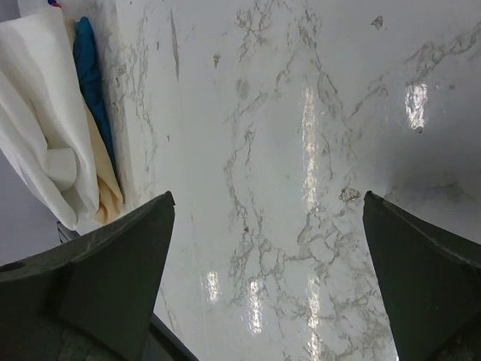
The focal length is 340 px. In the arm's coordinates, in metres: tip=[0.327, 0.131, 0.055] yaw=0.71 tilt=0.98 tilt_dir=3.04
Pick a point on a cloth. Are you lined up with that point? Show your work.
Cloth: pixel (44, 133)
Spot straight below the gripper: (327, 182)
Gap right in the image ≈ -0.316 m
Gap up in the image ≈ 0.002 m
Image right, in the arm's axes = (cos(yaw), sin(yaw)) = (cos(0.71), sin(0.71)) = (0.758, 0.652)
Image up, in the arm's axes = (-sin(yaw), cos(yaw)) = (-0.652, 0.758)
Move = gap right × image right + gap up × image up = -0.316 × (0.758, 0.652) + 0.002 × (-0.652, 0.758) = (-0.241, -0.205) m
Target = tip + move = (0.327, 0.131) + (-0.241, -0.205) = (0.086, -0.074) m
Distance to move = √((-0.241)² + (-0.205)²) = 0.316 m
Lined up (within 0.02 m)? 0.316 ≥ 0.02, so no
